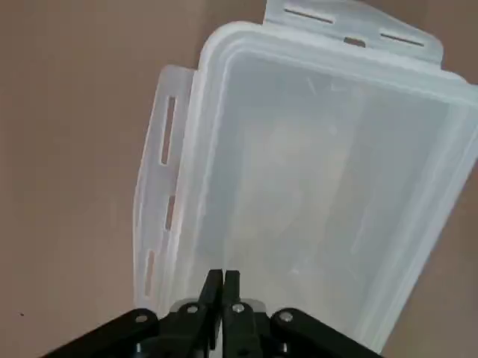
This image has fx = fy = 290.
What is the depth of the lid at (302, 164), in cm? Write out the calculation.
Physical size ≈ 30.0 cm
Endpoints: (146, 138), (460, 192)
Size in pixels = √((460 - 146)² + (192 - 138)²) = 319 px
Depth = focal length · physical size / size in pixels = 290 · 30.0 / 319 = 27.3 cm
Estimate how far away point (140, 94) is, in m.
0.253
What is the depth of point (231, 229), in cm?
29.4
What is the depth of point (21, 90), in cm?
24.8
